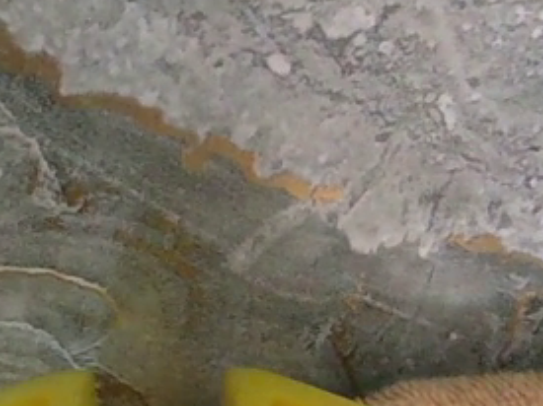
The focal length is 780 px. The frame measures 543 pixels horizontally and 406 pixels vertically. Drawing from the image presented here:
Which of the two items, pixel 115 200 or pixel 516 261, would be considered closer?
pixel 115 200

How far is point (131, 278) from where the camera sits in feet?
0.29

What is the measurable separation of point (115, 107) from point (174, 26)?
0.42 inches

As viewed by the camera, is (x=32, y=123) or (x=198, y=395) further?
(x=198, y=395)

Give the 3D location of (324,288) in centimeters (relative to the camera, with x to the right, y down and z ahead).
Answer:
(0.6, 1.0, 9.9)

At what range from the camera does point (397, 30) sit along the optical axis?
0.09 m

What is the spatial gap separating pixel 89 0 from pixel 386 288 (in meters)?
0.05

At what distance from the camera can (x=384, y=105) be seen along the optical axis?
9.1 centimetres

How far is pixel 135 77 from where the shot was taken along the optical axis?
3.17 inches

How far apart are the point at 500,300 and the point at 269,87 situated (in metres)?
0.04

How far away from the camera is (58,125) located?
0.08 m

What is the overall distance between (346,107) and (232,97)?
0.01 metres

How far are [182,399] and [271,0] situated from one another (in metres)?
0.05

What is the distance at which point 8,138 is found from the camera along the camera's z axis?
7.9 centimetres

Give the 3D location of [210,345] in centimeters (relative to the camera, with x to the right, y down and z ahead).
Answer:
(-0.8, 1.7, 9.7)

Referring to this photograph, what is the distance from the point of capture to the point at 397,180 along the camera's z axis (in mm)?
96

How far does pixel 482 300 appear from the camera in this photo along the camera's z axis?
4.20 inches

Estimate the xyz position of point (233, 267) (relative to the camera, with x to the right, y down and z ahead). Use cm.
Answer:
(-0.5, 0.7, 9.3)

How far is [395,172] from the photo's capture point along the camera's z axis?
0.312 feet

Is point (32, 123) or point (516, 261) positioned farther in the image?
point (516, 261)
